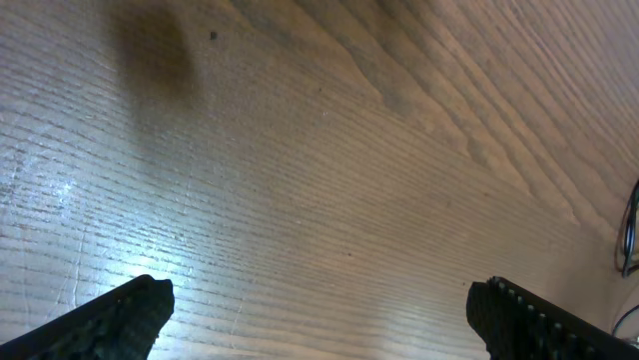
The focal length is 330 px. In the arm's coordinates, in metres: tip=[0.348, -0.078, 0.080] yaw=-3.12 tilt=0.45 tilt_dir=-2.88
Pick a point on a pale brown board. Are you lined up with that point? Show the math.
Pale brown board: pixel (326, 161)
Where the gripper would land: (247, 190)
Gap right in the picture ≈ 0.046 m
Gap up in the picture ≈ 0.011 m
Picture right, in the arm's axes = (cos(yaw), sin(yaw)) = (cos(-3.12), sin(-3.12)) = (-1.000, -0.022)
Picture up, in the arm's axes = (-sin(yaw), cos(yaw)) = (0.022, -1.000)
Move = gap right × picture right + gap up × picture up = 0.046 × (-1.000, -0.022) + 0.011 × (0.022, -1.000) = (-0.046, -0.012) m
Target = tip + move = (0.348, -0.078) + (-0.046, -0.012) = (0.302, -0.090) m
Length of the move = √((-0.046)² + (-0.012)²) = 0.048 m
Lined up (within 0.02 m)? 0.048 ≥ 0.02, so no
